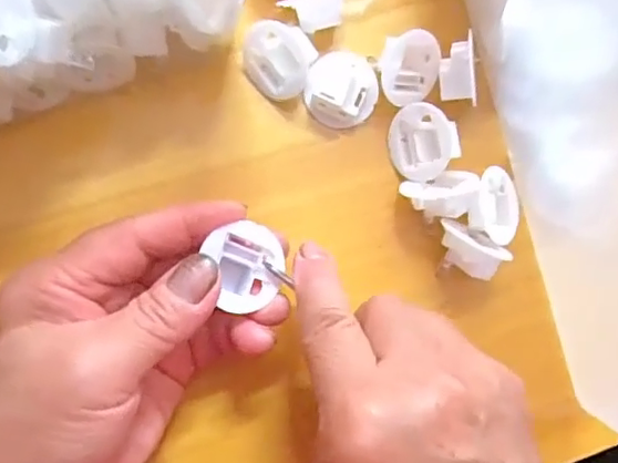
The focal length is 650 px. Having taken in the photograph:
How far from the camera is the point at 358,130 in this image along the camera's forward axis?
291 millimetres

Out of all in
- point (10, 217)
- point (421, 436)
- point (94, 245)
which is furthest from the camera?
point (10, 217)

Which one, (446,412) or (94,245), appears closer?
(446,412)

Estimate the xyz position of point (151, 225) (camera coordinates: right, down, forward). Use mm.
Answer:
(-55, -2, 226)

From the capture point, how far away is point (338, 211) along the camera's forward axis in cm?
28.9

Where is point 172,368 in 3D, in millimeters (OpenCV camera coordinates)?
(-52, 52, 246)

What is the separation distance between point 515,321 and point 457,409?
0.349ft

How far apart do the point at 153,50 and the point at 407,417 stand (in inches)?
6.86

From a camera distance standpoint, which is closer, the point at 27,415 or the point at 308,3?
the point at 27,415

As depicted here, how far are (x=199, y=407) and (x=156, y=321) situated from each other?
0.07m

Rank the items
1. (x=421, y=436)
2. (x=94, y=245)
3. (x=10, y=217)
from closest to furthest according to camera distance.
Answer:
(x=421, y=436)
(x=94, y=245)
(x=10, y=217)

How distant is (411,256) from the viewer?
291mm

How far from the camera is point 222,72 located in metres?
0.28

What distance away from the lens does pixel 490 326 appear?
28.9cm

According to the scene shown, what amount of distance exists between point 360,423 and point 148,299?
0.08 metres

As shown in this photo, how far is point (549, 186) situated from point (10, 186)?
0.23 meters

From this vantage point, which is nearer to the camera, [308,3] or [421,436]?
[421,436]

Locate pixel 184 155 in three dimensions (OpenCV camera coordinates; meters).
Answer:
(-0.054, -0.033, 0.281)

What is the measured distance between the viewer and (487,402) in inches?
8.04

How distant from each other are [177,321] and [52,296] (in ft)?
0.14

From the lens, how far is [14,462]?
19.9 cm

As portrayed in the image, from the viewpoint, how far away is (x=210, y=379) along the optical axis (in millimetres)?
271

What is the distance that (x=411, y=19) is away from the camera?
11.94 inches
